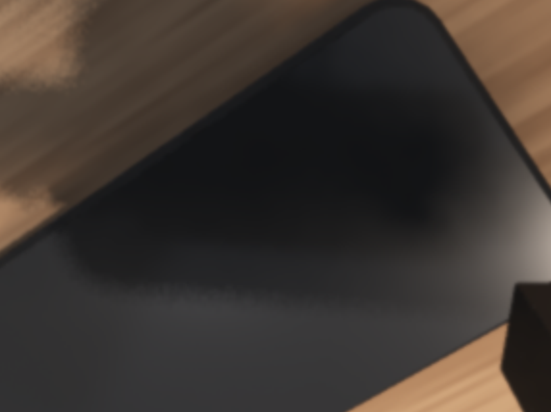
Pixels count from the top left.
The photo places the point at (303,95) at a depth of 14 centimetres.
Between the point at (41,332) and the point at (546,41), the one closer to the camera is the point at (546,41).
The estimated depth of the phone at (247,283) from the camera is 15 centimetres.
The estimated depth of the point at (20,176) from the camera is 15 centimetres.
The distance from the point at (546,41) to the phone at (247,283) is 8 centimetres.
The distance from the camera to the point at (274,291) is 15 centimetres.
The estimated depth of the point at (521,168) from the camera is 14 centimetres.
